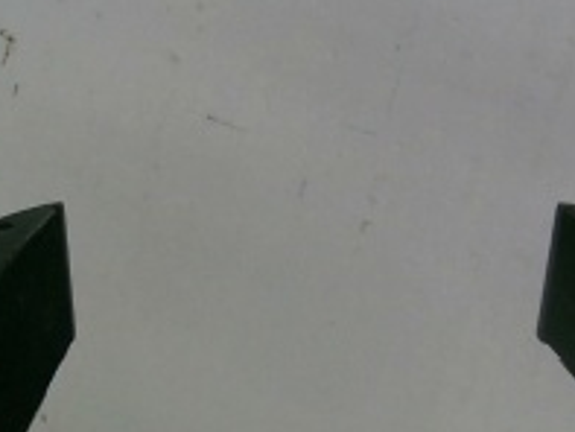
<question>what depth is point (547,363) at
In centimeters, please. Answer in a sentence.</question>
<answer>Point (547,363) appears at a camera distance of 23.9 cm.</answer>
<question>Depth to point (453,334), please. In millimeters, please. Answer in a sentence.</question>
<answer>The z-distance from the camera to point (453,334) is 242 mm.</answer>
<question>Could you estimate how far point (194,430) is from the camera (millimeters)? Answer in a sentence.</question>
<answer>The range from the camera to point (194,430) is 264 mm.</answer>
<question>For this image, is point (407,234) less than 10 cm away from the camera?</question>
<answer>Nope</answer>
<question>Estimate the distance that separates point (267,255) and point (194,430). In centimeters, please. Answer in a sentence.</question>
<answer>The distance of point (267,255) from point (194,430) is about 8.1 cm.</answer>
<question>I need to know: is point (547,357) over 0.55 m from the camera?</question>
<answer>Nope</answer>
